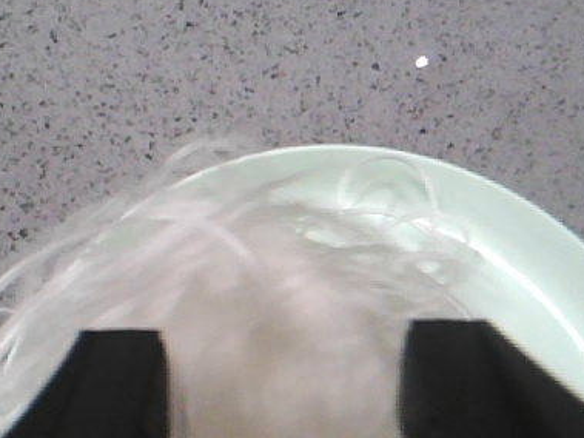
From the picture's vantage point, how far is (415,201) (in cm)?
23.5

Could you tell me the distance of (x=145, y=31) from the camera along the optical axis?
0.28 m

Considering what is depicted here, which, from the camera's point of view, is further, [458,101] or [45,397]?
[458,101]

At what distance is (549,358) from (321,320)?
0.268ft

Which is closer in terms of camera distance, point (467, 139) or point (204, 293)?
point (204, 293)

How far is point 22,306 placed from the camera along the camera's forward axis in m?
0.23

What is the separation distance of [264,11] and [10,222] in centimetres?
12.1

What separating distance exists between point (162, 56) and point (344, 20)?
0.228ft

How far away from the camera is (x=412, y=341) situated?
0.11 meters

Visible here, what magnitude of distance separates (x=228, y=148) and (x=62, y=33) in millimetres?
83

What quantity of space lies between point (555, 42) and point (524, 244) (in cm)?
9.1

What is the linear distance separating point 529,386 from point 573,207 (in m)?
0.17

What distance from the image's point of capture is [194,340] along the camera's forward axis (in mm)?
167

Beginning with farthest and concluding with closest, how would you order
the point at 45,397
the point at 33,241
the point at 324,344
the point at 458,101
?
the point at 458,101
the point at 33,241
the point at 324,344
the point at 45,397

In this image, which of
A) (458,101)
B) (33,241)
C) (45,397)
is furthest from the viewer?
(458,101)

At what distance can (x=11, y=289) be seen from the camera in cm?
23.6

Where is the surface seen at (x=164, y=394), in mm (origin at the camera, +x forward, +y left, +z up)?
(108, 18, -24)

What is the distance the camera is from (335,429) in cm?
15.9

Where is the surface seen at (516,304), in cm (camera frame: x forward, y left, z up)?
(22.6, -6.5, -2.5)

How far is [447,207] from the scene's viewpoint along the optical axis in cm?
23.3

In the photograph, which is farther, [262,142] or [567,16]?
[567,16]

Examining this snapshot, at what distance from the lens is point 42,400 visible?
9.2 cm

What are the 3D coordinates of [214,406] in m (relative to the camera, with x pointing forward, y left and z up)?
(0.158, 0.016, -0.038)
